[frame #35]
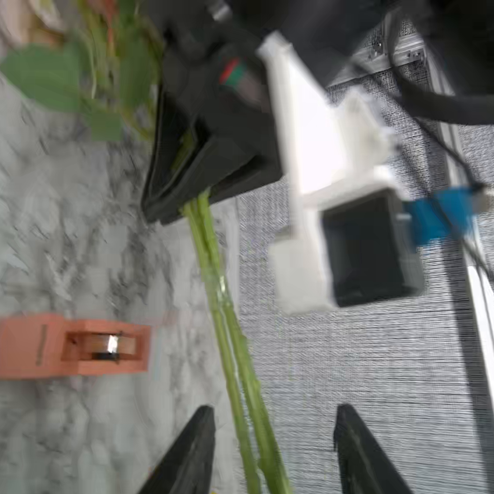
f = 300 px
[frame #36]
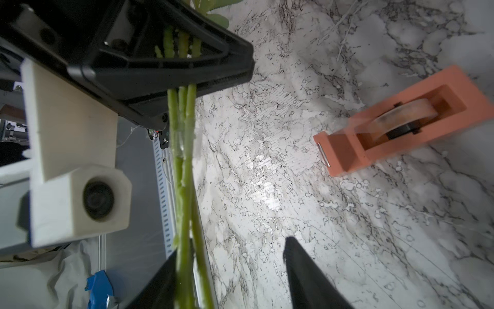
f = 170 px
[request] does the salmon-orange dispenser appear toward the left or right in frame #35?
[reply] left
